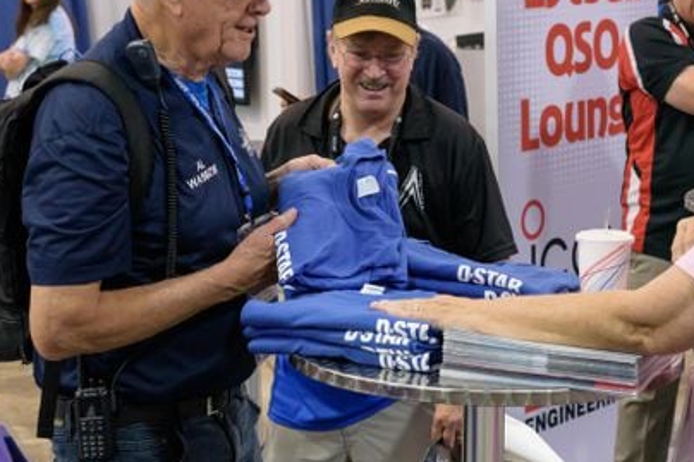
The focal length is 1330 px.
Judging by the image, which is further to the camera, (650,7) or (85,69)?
(650,7)

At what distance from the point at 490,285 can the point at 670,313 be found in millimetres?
396

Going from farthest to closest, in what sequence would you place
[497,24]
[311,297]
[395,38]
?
[497,24] → [395,38] → [311,297]

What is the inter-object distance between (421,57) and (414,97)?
4.01 feet

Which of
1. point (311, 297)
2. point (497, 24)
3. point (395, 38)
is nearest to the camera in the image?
point (311, 297)

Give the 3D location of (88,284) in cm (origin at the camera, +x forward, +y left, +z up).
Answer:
(171, 33, -7)

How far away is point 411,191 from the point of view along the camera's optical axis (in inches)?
96.4

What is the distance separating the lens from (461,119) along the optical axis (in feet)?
8.39

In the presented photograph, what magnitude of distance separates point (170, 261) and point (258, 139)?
431 centimetres

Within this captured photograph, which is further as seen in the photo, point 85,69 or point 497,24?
point 497,24

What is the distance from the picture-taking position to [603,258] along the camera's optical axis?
190 cm

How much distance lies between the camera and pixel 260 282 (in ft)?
6.04

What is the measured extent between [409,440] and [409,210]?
0.42m

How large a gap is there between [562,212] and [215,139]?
1.92 m

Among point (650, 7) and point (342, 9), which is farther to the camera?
point (650, 7)

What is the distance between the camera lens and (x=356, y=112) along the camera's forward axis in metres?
2.55

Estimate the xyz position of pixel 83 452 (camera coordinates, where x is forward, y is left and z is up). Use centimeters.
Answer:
(183, 36, -30)

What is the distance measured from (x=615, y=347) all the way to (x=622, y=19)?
2.29 metres

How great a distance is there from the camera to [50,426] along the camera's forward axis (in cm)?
190

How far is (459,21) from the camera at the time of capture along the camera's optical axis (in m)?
6.91

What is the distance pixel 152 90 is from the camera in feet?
5.88

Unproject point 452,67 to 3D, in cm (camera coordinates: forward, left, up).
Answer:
(381, -30, 47)

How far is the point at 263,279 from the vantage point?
1.84m
